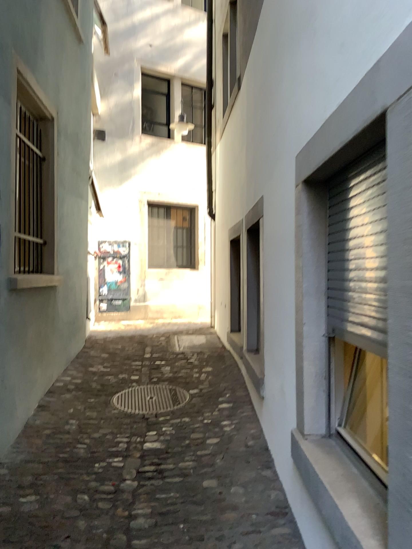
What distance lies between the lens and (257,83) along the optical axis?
3.70 metres

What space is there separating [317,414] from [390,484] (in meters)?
0.96

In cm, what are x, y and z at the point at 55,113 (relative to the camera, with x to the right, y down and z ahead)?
(-150, -158, 452)

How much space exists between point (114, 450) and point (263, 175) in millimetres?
2155

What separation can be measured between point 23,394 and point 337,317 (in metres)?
2.48

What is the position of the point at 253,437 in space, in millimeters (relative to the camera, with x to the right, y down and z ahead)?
(320, 1139, 3156)

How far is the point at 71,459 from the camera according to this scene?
2854mm

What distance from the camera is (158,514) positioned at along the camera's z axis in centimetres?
231

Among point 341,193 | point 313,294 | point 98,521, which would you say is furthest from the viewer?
point 98,521

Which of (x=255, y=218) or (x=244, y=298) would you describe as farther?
(x=244, y=298)

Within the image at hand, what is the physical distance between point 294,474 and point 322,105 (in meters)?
1.67

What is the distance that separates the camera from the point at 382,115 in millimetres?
1180

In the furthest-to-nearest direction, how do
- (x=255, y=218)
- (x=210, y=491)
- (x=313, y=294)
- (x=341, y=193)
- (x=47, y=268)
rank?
(x=47, y=268) > (x=255, y=218) > (x=210, y=491) > (x=313, y=294) > (x=341, y=193)

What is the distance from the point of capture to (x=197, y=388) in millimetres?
4320

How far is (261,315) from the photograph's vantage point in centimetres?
354

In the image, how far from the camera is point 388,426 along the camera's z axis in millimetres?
1122

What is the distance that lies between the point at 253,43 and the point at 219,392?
10.1 ft

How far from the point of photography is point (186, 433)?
3.27 metres

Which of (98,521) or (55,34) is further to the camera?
(55,34)

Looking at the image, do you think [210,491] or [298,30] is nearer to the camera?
[298,30]

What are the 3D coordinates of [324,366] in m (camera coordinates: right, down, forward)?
(0.52, 0.42, 2.05)

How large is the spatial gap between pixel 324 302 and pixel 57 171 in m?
3.46

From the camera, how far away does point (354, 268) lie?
1659 millimetres
